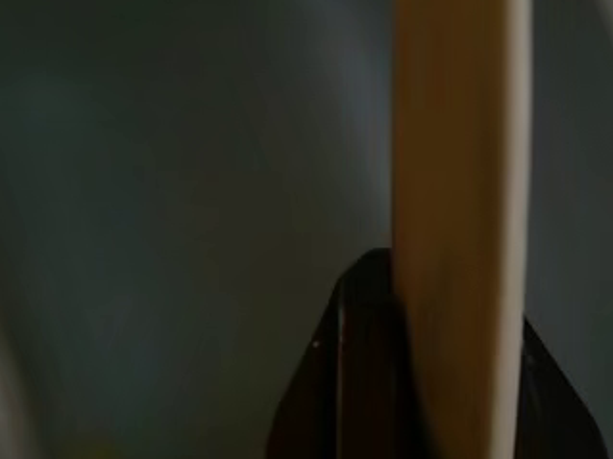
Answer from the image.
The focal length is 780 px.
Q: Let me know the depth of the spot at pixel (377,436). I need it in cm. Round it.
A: 7 cm
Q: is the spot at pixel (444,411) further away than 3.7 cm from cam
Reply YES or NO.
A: YES
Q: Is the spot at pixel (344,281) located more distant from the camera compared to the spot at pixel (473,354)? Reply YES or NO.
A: YES
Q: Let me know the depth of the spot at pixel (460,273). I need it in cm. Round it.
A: 7 cm
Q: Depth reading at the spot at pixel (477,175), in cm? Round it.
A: 6 cm
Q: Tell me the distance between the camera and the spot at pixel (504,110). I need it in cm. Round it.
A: 6 cm
